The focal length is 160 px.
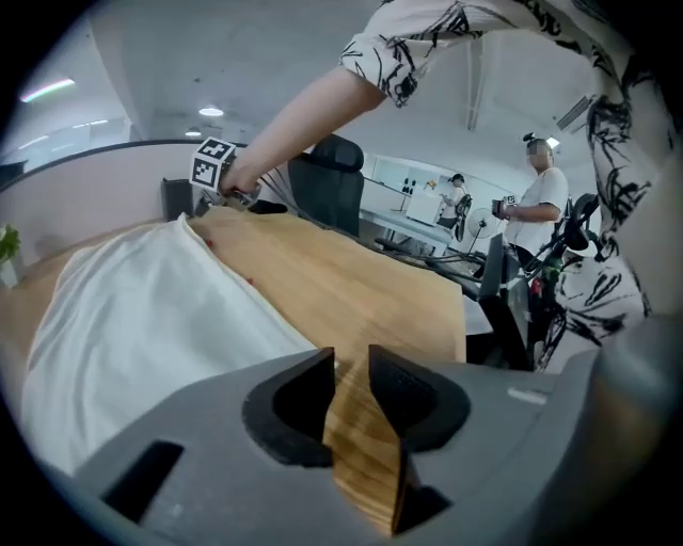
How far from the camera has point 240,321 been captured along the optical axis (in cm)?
13.9

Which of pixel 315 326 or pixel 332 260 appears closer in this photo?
pixel 315 326

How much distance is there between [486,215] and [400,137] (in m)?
3.194

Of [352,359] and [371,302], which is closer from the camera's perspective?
[352,359]

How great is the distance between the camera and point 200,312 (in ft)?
0.427

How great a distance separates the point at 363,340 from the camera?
0.165m

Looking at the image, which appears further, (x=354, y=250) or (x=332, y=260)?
(x=354, y=250)

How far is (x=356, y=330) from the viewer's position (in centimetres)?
17.7

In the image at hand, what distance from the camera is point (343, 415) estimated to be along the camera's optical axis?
0.318ft

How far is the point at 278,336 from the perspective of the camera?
0.469ft

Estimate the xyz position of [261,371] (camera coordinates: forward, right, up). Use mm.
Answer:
(68, -43, -52)

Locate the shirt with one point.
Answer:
(140, 310)

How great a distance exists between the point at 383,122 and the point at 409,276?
546.7 centimetres

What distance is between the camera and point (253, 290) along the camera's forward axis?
0.586 feet

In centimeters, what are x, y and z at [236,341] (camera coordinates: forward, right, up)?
(11.9, -9.7, -6.4)

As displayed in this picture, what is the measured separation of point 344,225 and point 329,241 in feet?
1.782

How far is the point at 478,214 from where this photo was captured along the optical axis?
132.13 inches

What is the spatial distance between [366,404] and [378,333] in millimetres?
82
